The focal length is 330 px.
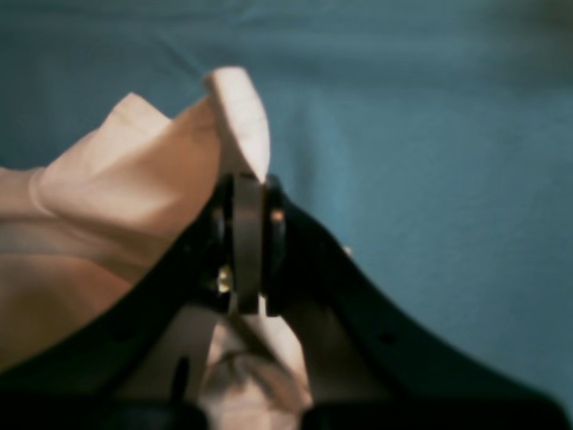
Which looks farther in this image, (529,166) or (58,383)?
(529,166)

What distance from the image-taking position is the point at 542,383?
18.6 cm

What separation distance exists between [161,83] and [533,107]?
0.736 feet

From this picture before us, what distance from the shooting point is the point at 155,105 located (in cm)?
21.4

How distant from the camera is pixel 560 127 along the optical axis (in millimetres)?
193

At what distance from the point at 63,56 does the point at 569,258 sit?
0.344m

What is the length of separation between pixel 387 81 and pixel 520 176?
3.58 inches

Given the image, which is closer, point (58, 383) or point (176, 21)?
point (58, 383)

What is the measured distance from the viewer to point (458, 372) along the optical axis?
0.053 metres

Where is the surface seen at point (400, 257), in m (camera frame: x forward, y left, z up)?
(0.196, -0.065, -0.025)

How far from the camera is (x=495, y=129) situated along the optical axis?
19.5cm

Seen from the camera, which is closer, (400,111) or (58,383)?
(58,383)

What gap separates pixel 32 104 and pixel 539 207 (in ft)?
1.102

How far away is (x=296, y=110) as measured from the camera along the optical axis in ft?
0.667

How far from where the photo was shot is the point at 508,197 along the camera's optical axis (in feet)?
0.635

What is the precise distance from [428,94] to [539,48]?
6.3 centimetres

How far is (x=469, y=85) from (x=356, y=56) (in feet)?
0.218

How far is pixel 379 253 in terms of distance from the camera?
0.197m

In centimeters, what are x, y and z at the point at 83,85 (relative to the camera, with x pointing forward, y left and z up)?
(22.0, 14.5, 9.2)

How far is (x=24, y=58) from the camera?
22.3 cm

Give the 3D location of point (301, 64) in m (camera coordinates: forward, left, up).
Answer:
(0.204, -0.009, 0.093)
